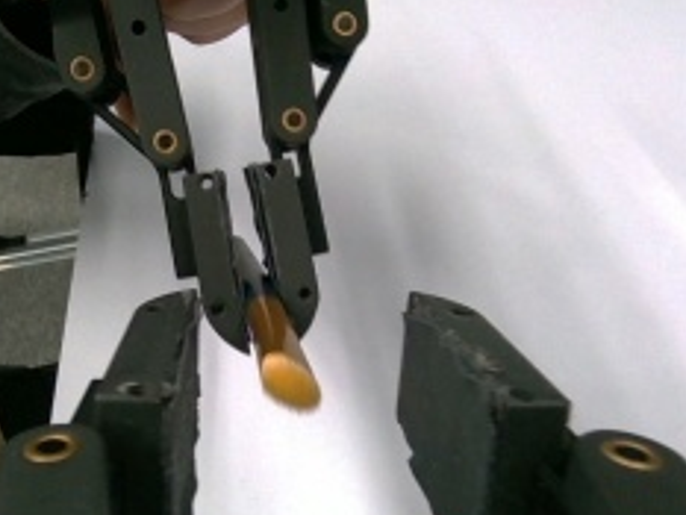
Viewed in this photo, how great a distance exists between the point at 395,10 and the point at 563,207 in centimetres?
19.9

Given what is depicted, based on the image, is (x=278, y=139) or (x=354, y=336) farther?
(x=354, y=336)

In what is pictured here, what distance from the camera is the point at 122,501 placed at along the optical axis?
70mm

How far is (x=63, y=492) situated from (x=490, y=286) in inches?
8.52

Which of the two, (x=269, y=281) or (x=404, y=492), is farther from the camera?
(x=404, y=492)

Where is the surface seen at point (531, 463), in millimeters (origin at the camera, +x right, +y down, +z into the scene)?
(20, 23, 74)

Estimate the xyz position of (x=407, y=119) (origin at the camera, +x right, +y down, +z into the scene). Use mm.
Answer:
(31, -70, 338)

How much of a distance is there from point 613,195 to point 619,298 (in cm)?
5.7

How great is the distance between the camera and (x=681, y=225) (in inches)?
10.70

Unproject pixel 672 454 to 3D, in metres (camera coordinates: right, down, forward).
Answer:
(0.033, 0.020, 0.070)

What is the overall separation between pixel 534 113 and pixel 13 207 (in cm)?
124.8

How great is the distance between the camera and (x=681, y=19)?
376mm

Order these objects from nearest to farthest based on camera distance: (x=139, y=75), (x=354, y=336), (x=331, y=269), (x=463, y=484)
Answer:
1. (x=463, y=484)
2. (x=139, y=75)
3. (x=354, y=336)
4. (x=331, y=269)

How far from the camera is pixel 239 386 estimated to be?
0.762ft

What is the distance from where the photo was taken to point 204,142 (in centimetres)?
33.8

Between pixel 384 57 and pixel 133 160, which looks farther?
pixel 384 57

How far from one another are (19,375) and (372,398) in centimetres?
26.6

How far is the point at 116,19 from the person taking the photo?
0.409ft

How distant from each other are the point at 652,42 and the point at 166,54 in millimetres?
312

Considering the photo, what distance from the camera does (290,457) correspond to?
0.693 ft

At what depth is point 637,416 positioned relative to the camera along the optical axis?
216mm

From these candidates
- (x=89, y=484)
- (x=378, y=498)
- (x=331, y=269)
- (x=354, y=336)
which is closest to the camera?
(x=89, y=484)

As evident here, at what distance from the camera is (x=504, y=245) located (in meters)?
0.272
